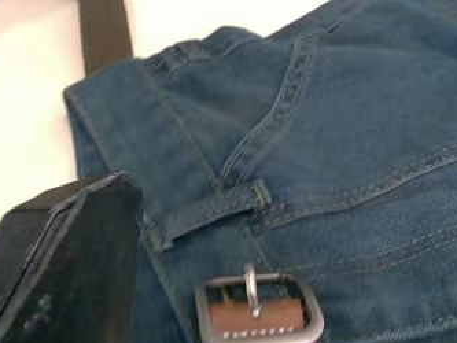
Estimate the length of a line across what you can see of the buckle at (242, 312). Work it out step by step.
Actual span ≈ 4.1 cm
Opposite edges: (198, 319), (317, 303)
Apparent span = √((317 − 198)² + (319 − 303)²) = 120 px
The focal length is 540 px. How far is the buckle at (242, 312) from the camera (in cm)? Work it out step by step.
Distance from the camera = focal length × actual span ÷ apparent span = 540 × 4.1 ÷ 120 = 18.4 cm
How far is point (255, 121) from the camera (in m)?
0.269
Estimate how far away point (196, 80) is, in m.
0.291
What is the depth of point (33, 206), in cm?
7.5
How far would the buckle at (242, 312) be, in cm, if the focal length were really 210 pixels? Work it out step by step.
Distance from the camera = focal length × actual span ÷ apparent span = 210 × 4.1 ÷ 120 = 7.2 cm
